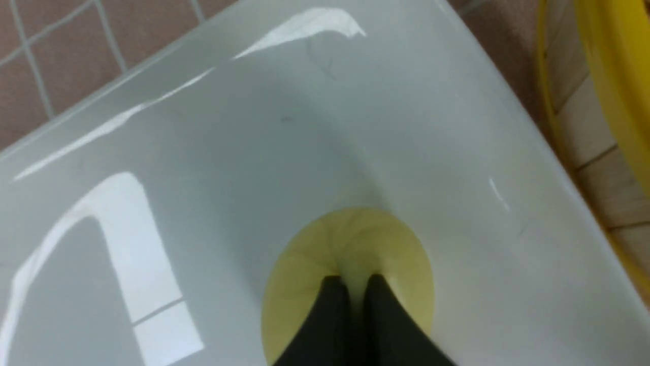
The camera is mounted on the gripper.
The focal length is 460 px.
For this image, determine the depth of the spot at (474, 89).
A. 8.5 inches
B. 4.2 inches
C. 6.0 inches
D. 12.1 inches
C.
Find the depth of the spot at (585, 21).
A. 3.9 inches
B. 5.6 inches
A.
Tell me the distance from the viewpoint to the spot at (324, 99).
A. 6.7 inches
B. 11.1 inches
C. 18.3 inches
A.
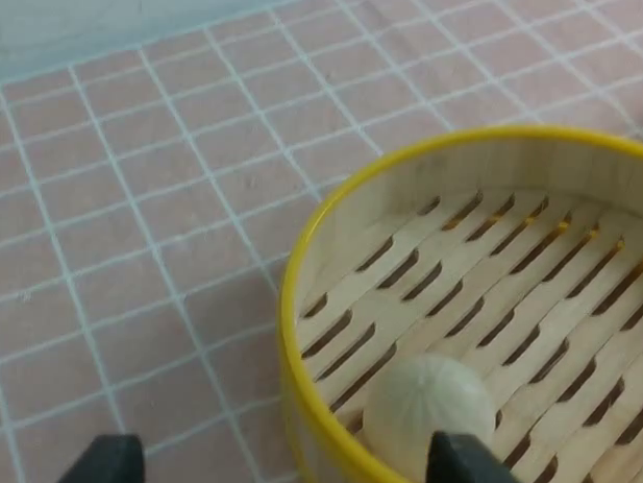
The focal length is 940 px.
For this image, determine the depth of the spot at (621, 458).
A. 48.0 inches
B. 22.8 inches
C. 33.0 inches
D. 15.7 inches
D.
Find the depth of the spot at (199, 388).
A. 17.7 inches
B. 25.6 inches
A.
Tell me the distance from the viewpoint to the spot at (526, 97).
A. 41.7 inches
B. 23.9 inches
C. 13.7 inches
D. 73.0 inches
B.
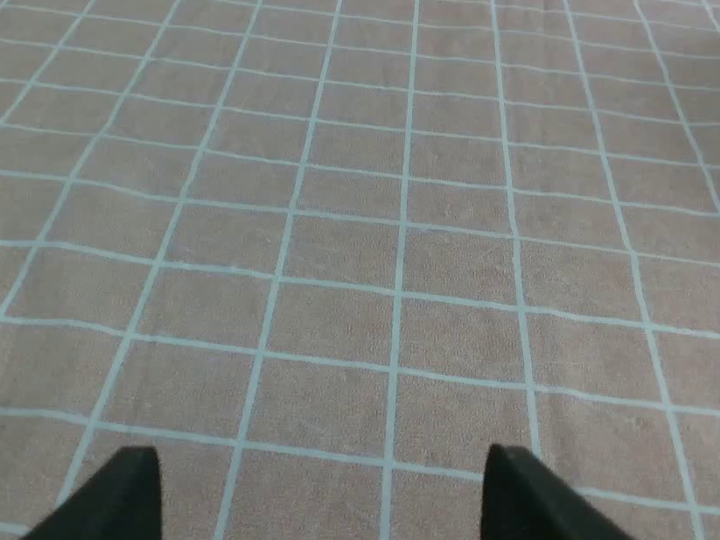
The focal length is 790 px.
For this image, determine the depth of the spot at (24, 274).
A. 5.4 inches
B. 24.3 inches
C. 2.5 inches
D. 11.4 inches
D.
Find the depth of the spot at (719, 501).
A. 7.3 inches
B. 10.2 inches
B.
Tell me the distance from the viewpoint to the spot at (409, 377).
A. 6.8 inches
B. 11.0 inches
B.
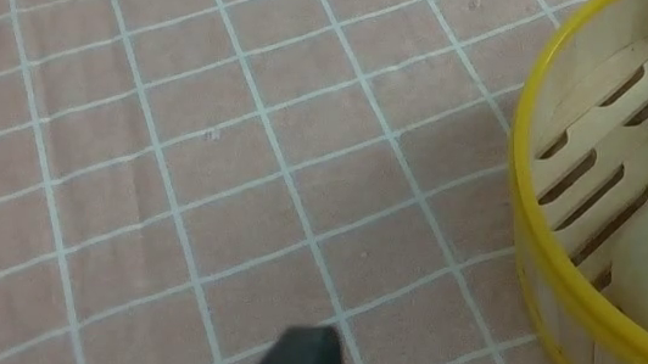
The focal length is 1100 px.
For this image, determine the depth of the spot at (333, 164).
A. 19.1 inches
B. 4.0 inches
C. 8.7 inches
A.
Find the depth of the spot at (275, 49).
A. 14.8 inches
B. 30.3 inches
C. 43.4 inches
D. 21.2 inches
D.
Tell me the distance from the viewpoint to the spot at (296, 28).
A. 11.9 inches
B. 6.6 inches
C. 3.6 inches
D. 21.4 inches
D.
